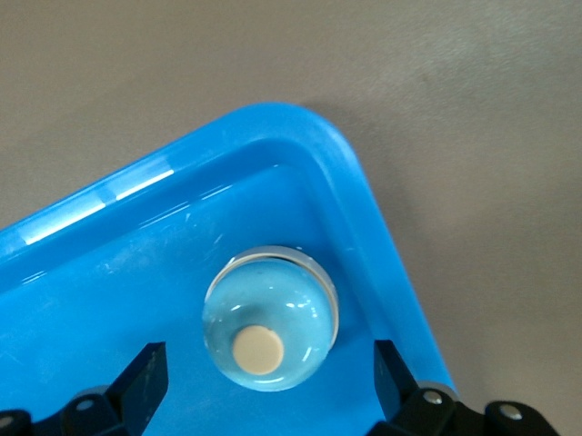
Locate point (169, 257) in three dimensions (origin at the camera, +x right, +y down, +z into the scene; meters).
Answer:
(-0.062, 0.019, 0.177)

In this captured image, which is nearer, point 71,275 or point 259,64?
point 259,64

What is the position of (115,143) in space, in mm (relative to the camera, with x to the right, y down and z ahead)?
(-88, -37, 173)

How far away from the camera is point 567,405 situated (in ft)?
0.56

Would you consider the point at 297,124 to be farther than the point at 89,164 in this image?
No

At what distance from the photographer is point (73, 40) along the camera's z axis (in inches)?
6.56

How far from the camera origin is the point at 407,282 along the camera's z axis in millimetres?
138

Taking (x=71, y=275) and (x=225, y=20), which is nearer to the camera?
(x=225, y=20)

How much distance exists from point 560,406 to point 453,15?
7.52 inches

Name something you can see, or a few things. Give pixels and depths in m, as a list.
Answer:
- light blue dome bell [271, 317]: 0.139 m

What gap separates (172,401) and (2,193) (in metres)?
0.14

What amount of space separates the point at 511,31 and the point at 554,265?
0.11 m

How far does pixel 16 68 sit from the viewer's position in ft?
0.56

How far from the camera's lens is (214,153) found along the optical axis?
0.14 meters

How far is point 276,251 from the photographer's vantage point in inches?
6.44

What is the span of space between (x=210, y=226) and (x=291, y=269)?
4.9 cm

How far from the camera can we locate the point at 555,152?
0.15 meters

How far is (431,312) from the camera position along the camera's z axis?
171 mm
